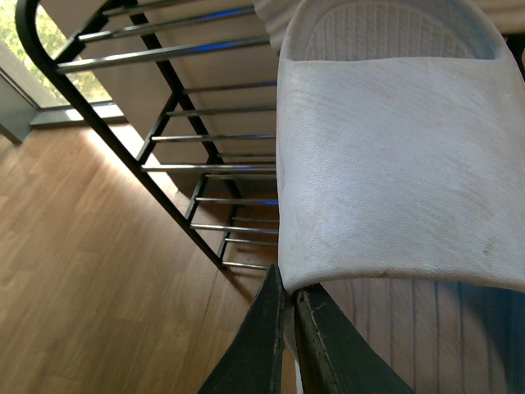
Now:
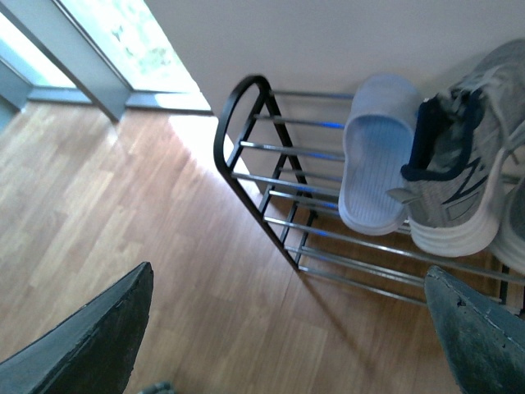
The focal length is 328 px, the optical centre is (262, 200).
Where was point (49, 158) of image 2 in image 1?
out of view
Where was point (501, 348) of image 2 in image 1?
on the gripper
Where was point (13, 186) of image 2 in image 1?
out of view
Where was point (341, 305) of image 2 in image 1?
hidden
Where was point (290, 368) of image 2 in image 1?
out of view
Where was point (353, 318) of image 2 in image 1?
hidden
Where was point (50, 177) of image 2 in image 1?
out of view
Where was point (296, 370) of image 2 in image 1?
out of view
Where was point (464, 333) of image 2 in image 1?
on the gripper
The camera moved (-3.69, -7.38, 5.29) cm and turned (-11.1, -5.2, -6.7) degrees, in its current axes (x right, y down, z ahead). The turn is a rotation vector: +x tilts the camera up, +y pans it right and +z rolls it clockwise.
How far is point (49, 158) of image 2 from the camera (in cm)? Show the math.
Same point in image 1: out of view, so can't triangulate
Depth by eye ≈ 159.2 cm
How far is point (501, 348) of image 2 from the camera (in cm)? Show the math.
Same point in image 1: it moves with the camera, so can't triangulate
Depth by eye ≈ 7.0 cm
